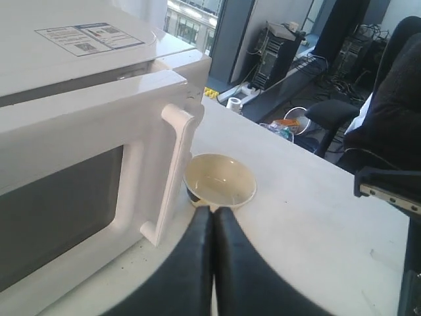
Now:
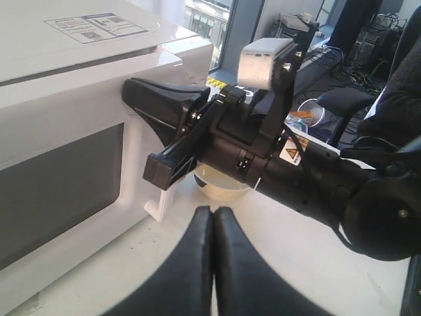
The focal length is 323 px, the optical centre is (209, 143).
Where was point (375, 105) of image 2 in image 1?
[364, 116]
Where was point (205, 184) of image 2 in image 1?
[198, 199]
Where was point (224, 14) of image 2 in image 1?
[210, 19]
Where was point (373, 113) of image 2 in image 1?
[361, 123]
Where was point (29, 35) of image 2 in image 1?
[20, 47]
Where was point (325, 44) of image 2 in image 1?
[310, 53]
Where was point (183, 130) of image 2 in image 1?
moved
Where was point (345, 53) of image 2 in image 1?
[329, 62]
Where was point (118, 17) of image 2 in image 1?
[112, 27]
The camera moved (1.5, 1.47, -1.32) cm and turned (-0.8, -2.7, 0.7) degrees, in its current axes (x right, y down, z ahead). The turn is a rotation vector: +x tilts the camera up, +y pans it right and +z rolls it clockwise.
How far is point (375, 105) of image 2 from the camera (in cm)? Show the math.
Same point in image 1: (364, 116)
Lens distortion: small
With the camera's turn undone = (364, 116) rotated by (0.8, 2.7, -0.7) degrees = (383, 109)
Shift in x = 383 - 375 = 8 px, too small to triangulate
Depth ~ 104.0 cm
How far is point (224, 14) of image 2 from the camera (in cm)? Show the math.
Same point in image 1: (210, 19)
Lens distortion: small
With the camera's turn undone = (210, 19) rotated by (0.8, 2.7, -0.7) degrees = (224, 14)
Shift in x = 224 - 224 = 0 px, too small to triangulate
Depth ~ 291.4 cm
